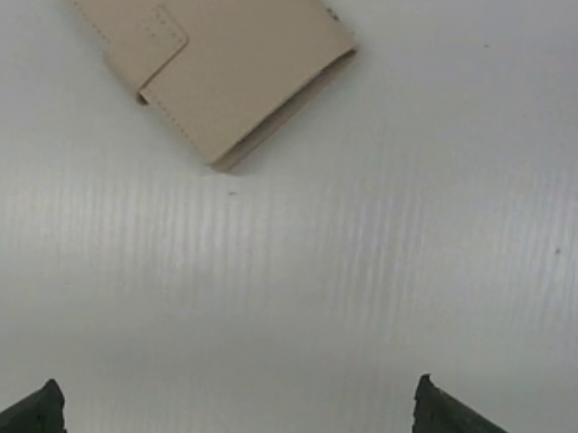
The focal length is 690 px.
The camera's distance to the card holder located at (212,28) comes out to 26.5 cm.
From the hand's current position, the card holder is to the left.
